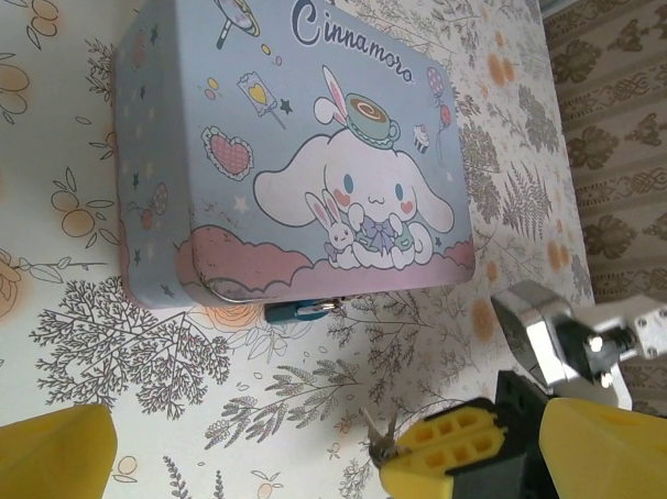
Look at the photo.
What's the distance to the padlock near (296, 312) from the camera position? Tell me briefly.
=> Around 0.214 m.
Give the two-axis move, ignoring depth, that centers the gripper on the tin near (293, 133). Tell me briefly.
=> Just 0.012 m to the left and 0.046 m up.
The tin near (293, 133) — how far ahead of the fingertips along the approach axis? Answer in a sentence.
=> The tin near (293, 133) is 0.099 m ahead.
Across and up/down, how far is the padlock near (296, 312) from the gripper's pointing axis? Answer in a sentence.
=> The in-plane displacement from the gripper axis to the padlock near (296, 312) amounts to 0.013 m to the left and 0.043 m down.
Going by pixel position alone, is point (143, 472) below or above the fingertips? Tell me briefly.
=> Point (143, 472) appears below the fingertips in the image.
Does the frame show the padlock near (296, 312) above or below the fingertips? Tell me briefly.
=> The padlock near (296, 312) appears above the fingertips in the frame.
